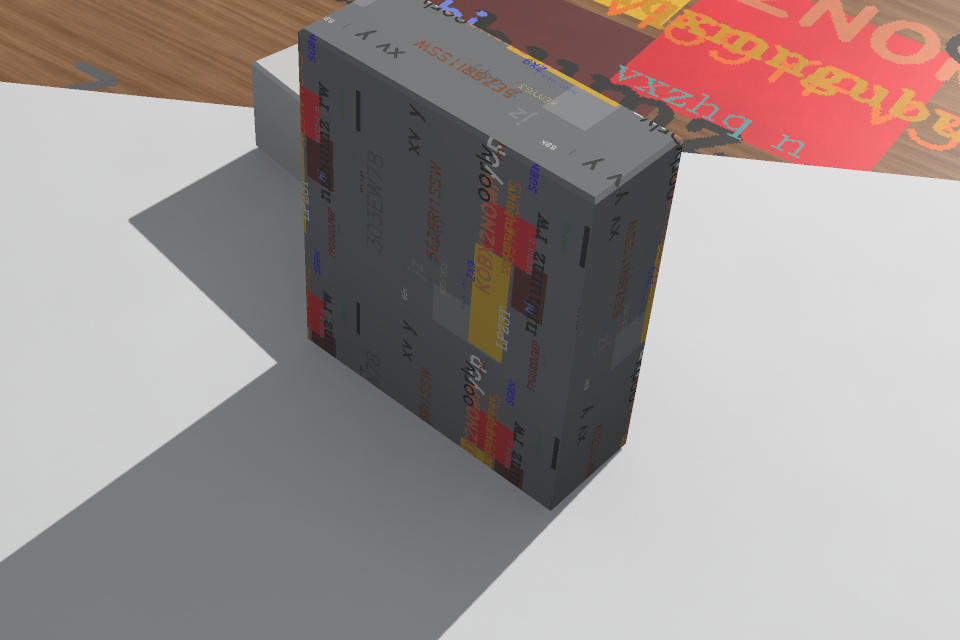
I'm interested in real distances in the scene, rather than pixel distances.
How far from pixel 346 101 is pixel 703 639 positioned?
0.12 meters

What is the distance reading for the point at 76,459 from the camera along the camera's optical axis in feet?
1.02

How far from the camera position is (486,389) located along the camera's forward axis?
30.0 cm

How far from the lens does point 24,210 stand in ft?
1.20

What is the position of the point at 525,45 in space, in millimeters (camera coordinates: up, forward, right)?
(80, 434, 13)

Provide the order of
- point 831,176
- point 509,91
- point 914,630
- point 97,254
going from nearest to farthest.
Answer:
point 509,91, point 914,630, point 97,254, point 831,176

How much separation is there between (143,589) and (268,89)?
137 mm

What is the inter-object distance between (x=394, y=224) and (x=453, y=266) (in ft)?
0.05

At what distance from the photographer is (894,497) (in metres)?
0.32

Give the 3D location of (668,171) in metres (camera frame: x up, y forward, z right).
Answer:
(0.027, 0.266, 0.034)

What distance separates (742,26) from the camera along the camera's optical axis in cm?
44.8

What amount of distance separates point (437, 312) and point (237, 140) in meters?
0.12

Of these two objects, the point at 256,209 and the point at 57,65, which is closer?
the point at 256,209

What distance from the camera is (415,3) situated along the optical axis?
29.0 centimetres

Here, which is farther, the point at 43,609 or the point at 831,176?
the point at 831,176

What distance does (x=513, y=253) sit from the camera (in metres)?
0.27

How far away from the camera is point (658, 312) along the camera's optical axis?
13.89 inches
